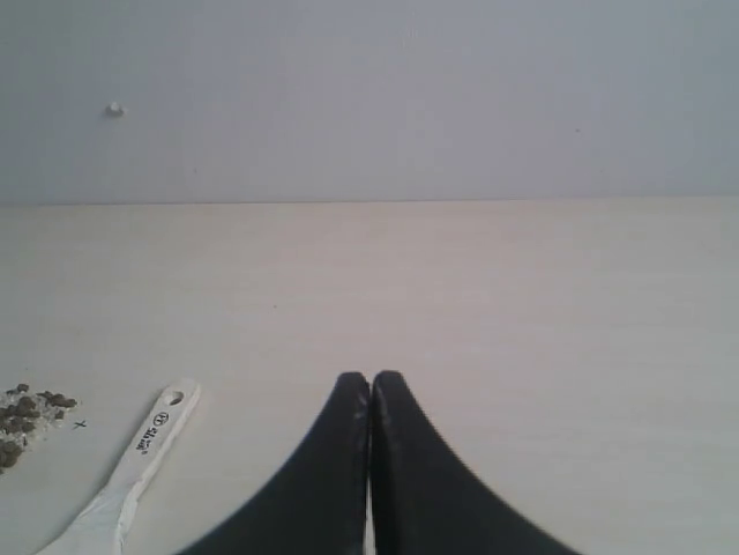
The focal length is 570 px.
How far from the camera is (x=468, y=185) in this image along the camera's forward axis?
0.68 meters

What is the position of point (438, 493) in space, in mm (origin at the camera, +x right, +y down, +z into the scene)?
(9, 31, 75)

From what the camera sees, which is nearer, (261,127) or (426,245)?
(426,245)

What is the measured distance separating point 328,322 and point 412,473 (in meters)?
0.42

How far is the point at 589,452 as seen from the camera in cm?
35.1

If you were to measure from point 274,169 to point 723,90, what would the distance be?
495 millimetres

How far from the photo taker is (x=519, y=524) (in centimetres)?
6.8

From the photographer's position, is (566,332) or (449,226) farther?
(449,226)

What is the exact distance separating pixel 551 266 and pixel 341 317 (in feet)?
0.68

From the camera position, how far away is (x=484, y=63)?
23.57 inches

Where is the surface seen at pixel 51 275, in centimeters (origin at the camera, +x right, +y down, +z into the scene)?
(-33.3, 2.1, 60.5)

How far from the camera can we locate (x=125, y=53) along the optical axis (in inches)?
26.09

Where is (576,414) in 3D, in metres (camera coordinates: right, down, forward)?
(0.138, 0.105, 0.378)

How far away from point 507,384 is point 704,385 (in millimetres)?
131

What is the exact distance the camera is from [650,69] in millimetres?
576

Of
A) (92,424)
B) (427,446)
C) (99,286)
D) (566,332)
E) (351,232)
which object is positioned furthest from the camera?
(351,232)

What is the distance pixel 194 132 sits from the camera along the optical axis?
70.1 centimetres

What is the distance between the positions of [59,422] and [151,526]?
0.13m

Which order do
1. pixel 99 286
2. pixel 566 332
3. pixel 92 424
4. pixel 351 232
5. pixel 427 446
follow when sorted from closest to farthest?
pixel 427 446 → pixel 92 424 → pixel 566 332 → pixel 99 286 → pixel 351 232

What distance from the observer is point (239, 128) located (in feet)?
2.25

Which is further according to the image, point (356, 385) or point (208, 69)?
point (208, 69)

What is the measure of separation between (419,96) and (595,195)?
0.23 meters

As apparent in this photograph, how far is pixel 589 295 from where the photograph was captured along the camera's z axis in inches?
19.49
